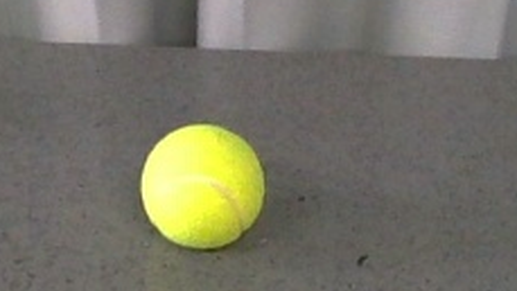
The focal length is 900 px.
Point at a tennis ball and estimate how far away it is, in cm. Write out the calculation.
Location: (199, 172)
Endpoints: (141, 186), (263, 186)
Span in the image = 263 - 141 = 122 px
True span ≈ 6.6 cm
Distance from the camera = focal length * true span / span in the image = 900 * 6.6 / 122 = 48.7 cm
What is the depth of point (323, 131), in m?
0.613
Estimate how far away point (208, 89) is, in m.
0.659
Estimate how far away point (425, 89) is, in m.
0.665
